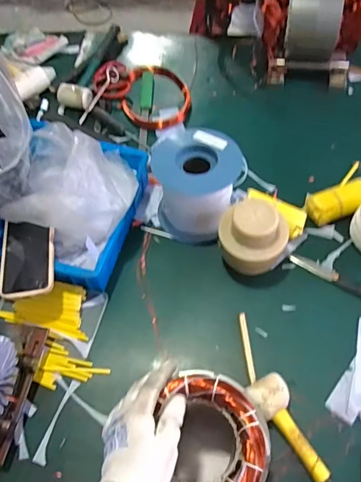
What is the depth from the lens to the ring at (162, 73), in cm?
100.0
